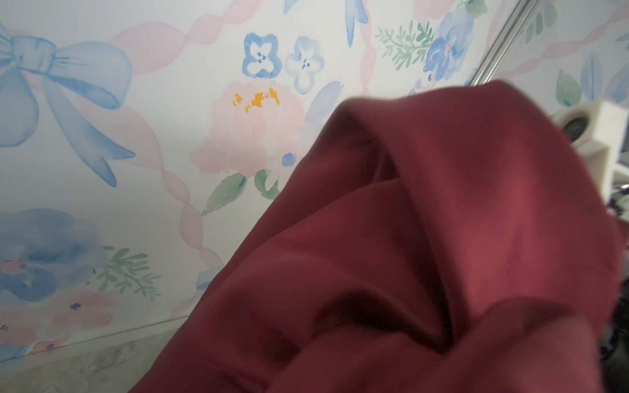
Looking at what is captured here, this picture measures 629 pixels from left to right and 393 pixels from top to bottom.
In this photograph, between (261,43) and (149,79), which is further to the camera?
(261,43)

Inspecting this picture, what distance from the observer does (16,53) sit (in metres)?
0.246

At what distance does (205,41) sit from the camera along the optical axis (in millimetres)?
326

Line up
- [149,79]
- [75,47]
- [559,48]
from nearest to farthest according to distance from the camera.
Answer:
[75,47], [149,79], [559,48]

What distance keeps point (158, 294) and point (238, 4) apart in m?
0.442

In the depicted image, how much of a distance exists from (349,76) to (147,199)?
373mm

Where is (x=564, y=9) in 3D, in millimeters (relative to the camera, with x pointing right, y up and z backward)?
(578, 402, -606)

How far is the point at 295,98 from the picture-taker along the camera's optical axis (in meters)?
0.437

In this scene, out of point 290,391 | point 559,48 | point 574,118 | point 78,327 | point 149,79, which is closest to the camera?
point 290,391

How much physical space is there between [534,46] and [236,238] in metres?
0.814

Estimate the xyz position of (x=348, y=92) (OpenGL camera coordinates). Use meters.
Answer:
(0.064, 0.180, -0.496)

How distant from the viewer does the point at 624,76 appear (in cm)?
52.9

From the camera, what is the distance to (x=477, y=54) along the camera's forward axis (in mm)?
666

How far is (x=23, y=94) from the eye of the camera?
0.260 m

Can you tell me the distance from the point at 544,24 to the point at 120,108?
886 millimetres

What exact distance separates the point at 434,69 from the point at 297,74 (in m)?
0.363

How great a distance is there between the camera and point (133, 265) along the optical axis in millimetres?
415

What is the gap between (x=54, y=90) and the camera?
271mm

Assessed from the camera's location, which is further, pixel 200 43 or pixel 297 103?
pixel 297 103

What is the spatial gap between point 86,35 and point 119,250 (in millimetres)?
258

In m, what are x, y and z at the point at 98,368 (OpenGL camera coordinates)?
(-0.314, -0.235, -0.389)

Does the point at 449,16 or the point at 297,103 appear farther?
the point at 449,16

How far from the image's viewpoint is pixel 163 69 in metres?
0.315
